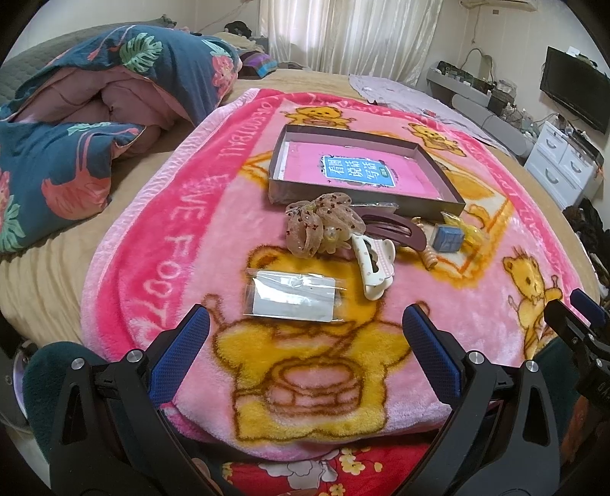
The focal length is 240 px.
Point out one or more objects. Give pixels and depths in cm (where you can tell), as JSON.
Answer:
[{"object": "rolled floral quilt", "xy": [76, 126]}, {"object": "small blue box", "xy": [448, 239], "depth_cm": 26.6}, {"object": "sheer beige scrunchie", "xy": [318, 225], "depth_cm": 22.6}, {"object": "shallow grey box", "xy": [294, 191], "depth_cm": 29.9}, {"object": "maroon hair clip", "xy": [397, 229], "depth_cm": 25.3}, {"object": "clear packet", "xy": [292, 296]}]

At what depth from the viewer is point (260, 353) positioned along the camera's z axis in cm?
18.2

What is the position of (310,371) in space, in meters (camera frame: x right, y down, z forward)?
(0.005, 0.109, 0.180)

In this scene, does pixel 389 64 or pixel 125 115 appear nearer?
pixel 125 115

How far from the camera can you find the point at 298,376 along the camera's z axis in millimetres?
176

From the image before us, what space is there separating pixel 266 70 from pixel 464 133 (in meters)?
1.11

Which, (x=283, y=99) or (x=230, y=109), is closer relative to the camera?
(x=230, y=109)

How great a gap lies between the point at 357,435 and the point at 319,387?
0.209 feet

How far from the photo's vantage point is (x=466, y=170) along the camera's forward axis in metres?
0.49

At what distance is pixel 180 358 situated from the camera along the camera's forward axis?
0.08m

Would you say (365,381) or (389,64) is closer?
(365,381)

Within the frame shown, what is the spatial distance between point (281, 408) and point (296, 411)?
0.53 inches

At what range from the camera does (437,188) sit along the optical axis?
0.39 meters

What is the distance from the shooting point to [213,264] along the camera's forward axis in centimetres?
23.8

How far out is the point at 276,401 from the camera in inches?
6.42

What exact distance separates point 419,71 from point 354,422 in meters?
3.33

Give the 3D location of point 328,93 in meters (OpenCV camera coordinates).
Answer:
(0.106, -0.654, 0.874)

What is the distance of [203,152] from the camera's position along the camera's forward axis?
1.368ft
